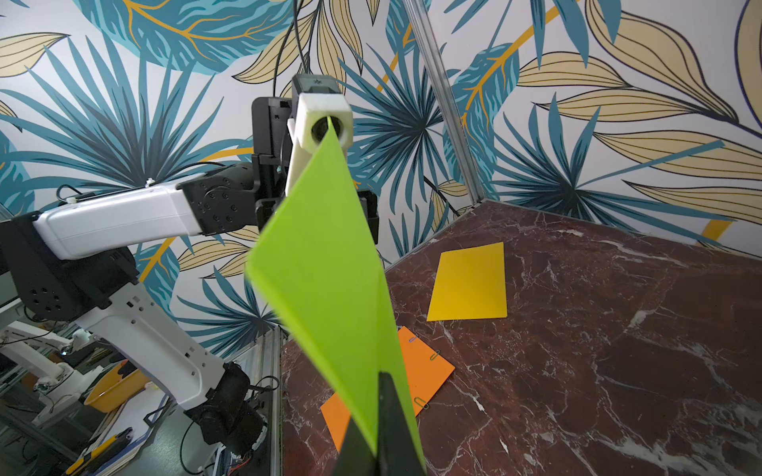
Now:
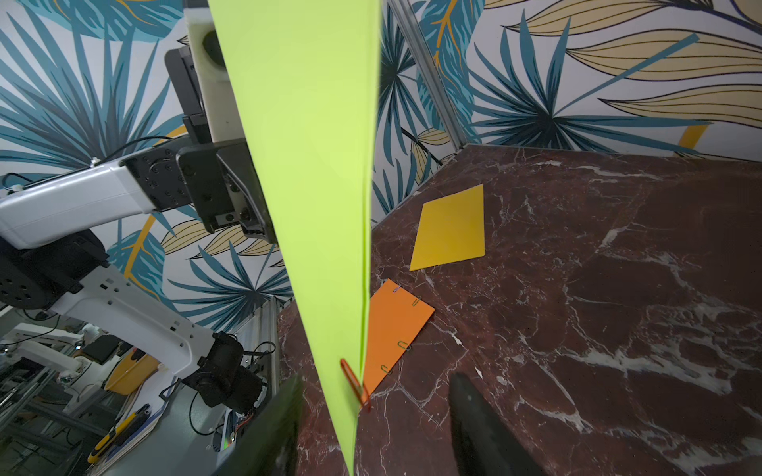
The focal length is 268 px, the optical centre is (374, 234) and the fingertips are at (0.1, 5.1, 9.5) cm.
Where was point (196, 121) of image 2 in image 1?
[263, 160]
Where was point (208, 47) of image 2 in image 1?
[315, 128]
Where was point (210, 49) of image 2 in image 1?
[316, 129]
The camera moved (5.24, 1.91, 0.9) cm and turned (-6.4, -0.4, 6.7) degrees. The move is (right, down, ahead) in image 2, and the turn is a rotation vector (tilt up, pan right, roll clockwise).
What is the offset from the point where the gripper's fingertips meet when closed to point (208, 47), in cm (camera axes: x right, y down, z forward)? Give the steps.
Match in image 1: (315, 128)
Lens distortion: small
Corrected for the turn = (315, 128) rotated by (6.4, 0.4, -6.7) degrees = (300, 100)
Shift in x = 300 - 208 = 92 px
Pixels from centre = 300 - 374 = -74 px
Depth = (focal length * move right - pixels from centre * move ahead) / shift = (268 * 5.24 - (-74) * 0.9) / 92 = (1404.32 - (-66.6)) / 92 = 1470.92 / 92 = 16.0 cm
Right of the camera ~ -9.9 cm
Down from the camera ~ -10.4 cm
Offset = (right, down, depth) - fingertips = (-9.9, -10.4, 16.0) - (0.1, 5.1, 9.5) = (-10.0, -15.5, 6.5) cm
Is that point where the fingertips would close? no
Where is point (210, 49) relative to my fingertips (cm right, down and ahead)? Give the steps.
Match in image 1: (316, 129)
Lens distortion: small
Corrected for the turn = (316, 129) rotated by (6.4, 0.4, -6.7) degrees = (301, 101)
Shift in x = 301 - 210 = 91 px
Pixels from centre = 301 - 374 = -73 px
Depth = (focal length * move right - pixels from centre * move ahead) / shift = (268 * 5.24 - (-73) * 0.9) / 91 = (1404.32 - (-65.7)) / 91 = 1470.02 / 91 = 16.2 cm
Right of the camera ~ -9.9 cm
Down from the camera ~ -10.4 cm
Offset = (right, down, depth) - fingertips = (-9.9, -10.4, 16.2) - (0.1, 5.1, 9.5) = (-10.0, -15.5, 6.7) cm
Is that point where the fingertips would close? no
